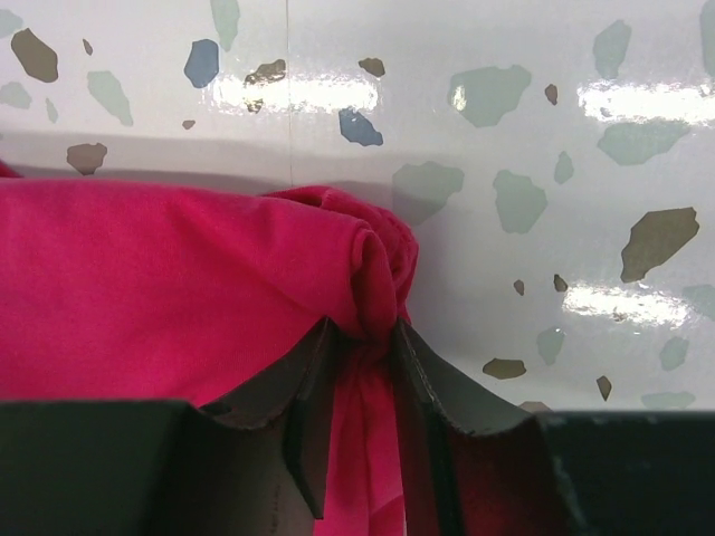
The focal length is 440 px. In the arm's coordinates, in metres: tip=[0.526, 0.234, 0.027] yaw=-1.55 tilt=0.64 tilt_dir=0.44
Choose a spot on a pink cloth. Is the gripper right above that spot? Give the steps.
Pink cloth: at (142, 290)
Going straight down, the gripper lands at: (362, 327)
Gap right in the picture ≈ -0.073 m
Gap up in the picture ≈ 0.012 m
Picture right, in the arm's axes = (cos(yaw), sin(yaw)) = (cos(-1.55), sin(-1.55)) = (0.021, -1.000)
Picture up, in the arm's axes = (-sin(yaw), cos(yaw)) = (1.000, 0.021)
Move = gap right × picture right + gap up × picture up = -0.073 × (0.021, -1.000) + 0.012 × (1.000, 0.021) = (0.010, 0.073) m
Goal = tip + move = (0.526, 0.234) + (0.010, 0.073) = (0.536, 0.307) m
Length of the move = √(0.010² + 0.073²) = 0.074 m
Lined up (within 0.02 m)? 0.074 ≥ 0.02, so no
